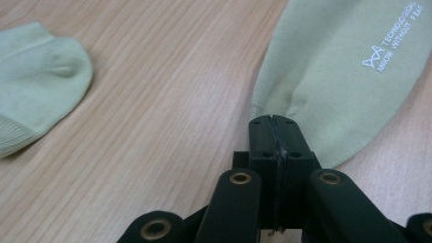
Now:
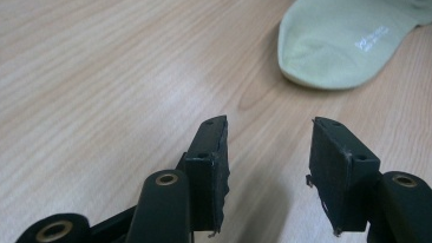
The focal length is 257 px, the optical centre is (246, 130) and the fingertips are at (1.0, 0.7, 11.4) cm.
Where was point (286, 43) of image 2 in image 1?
[264, 106]
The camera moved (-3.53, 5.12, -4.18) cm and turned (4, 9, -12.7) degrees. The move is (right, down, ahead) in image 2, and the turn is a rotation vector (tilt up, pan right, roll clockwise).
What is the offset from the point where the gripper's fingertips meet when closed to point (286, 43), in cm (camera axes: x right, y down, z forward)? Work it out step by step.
In image 1: (264, 106)
Lens distortion: small
With the camera's turn undone = (264, 106) rotated by (-4, -9, 12.7) degrees = (227, 124)
Disparity in y = 124 - 43 = 81 px
Pixels from centre = 124 - 130 = -6 px
Depth = (focal length * move down - pixels from centre * move ahead) / disparity = (257 * 5.12 - (-6) * (-4.18)) / 81 = (1315.84 - 25.08) / 81 = 1290.76 / 81 = 15.9 cm
Right of the camera = (x - centre x) * depth / focal length = (286 - 246) * 15.9 / 257 = 2.5 cm
Down from the camera = (y - centre y) * depth / focal length = (43 - 130) * 15.9 / 257 = -5.4 cm
Offset = (right, down, depth) - fingertips = (2.5, -5.4, 15.9) - (1.0, 0.7, 11.4) = (1.5, -6.1, 4.5) cm
Between the fingers? no
